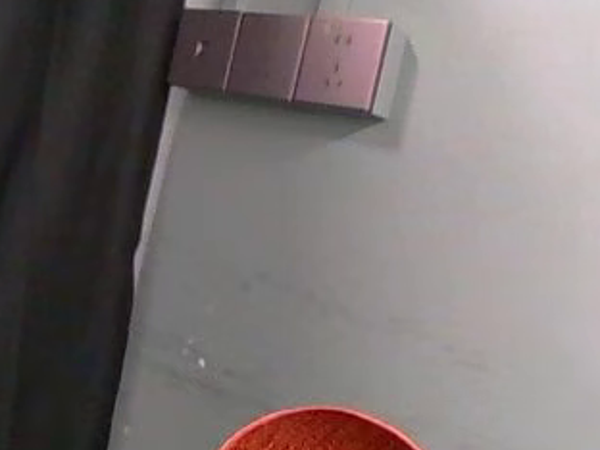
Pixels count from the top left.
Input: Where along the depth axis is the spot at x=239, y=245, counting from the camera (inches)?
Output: approx. 31.9 inches
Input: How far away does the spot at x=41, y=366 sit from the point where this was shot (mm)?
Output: approx. 844 millimeters
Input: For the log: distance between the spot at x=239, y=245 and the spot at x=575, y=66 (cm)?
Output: approx. 37.5 centimeters
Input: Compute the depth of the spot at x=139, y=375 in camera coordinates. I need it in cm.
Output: approx. 87.4 centimeters
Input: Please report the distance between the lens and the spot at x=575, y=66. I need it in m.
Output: approx. 0.637 meters
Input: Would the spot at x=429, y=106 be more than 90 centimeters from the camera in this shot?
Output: no
